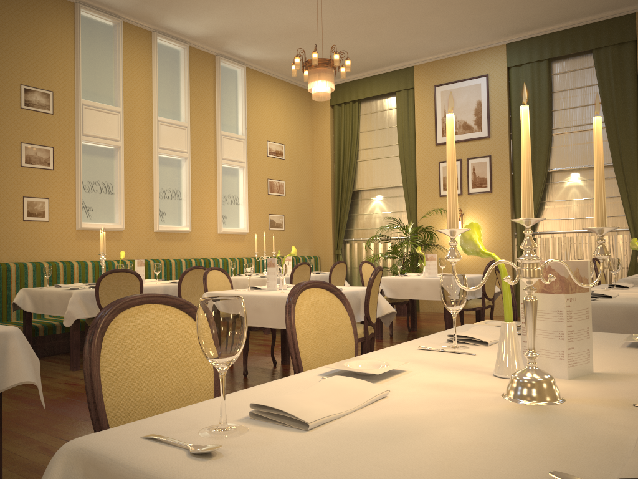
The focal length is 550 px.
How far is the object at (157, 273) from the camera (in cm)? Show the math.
Endpoints: (157, 263), (158, 282)
Actual size ~ 21.8 cm
Apparent size = sqrt((158 - 157)**2 + (282 - 263)**2) = 19 px
Depth = focal length * actual size / apparent size = 550 * 21.8 / 19 = 631.1 cm
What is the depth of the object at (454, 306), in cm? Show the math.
Endpoints: (452, 274), (452, 348)
Actual size ~ 23.4 cm
Apparent size = 348 - 274 = 74 px
Depth = focal length * actual size / apparent size = 550 * 23.4 / 74 = 173.9 cm
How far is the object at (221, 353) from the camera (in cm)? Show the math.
Endpoints: (221, 296), (221, 438)
Actual size ~ 24.4 cm
Apparent size = 438 - 296 = 142 px
Depth = focal length * actual size / apparent size = 550 * 24.4 / 142 = 94.5 cm
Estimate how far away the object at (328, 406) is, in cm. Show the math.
Endpoints: (250, 410), (389, 391)
Actual size ~ 27.5 cm
Apparent size = sqrt((389 - 250)**2 + (410 - 391)**2) = 140 px
Depth = focal length * actual size / apparent size = 550 * 27.5 / 140 = 108.0 cm
